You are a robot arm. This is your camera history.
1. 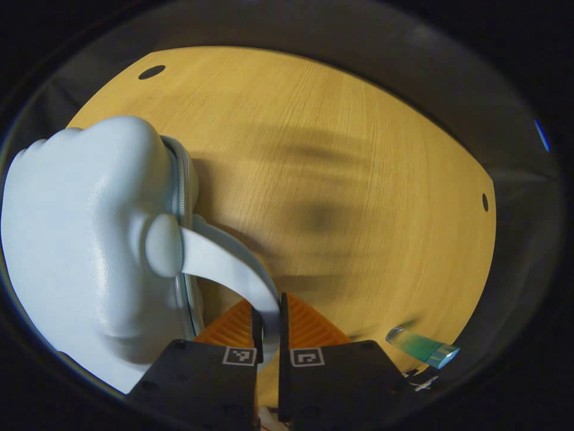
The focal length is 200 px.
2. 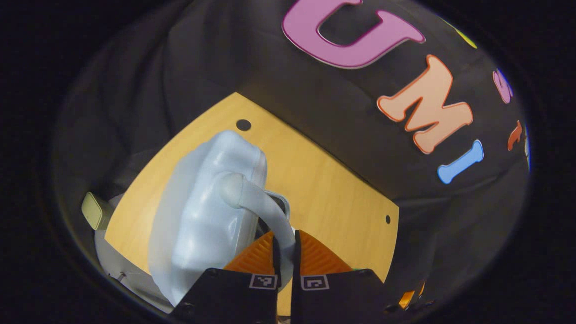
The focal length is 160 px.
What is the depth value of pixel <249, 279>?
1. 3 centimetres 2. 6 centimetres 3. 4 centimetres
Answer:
2. 6 centimetres
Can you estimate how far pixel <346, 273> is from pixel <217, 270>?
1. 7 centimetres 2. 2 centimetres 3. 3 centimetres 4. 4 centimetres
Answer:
1. 7 centimetres
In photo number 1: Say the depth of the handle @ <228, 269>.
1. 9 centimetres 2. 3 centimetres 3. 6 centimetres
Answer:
1. 9 centimetres
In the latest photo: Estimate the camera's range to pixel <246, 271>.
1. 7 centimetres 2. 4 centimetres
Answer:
1. 7 centimetres
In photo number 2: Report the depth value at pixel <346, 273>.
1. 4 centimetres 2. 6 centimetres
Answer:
2. 6 centimetres
